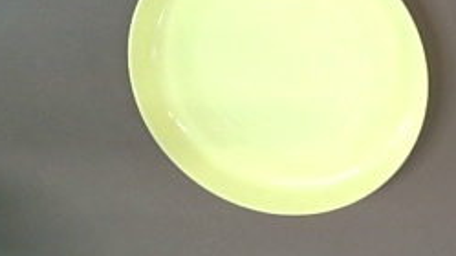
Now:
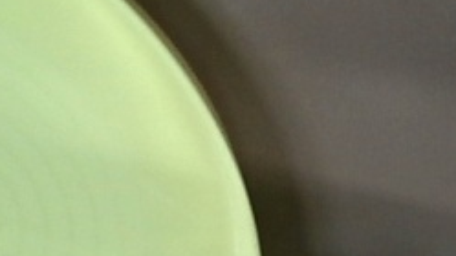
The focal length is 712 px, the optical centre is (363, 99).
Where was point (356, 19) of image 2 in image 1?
out of view
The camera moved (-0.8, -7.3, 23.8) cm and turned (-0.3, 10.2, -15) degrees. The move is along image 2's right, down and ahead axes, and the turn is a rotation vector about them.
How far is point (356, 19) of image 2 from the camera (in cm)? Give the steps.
Same point in image 1: out of view, so can't triangulate
Estimated depth ≈ 15.8 cm
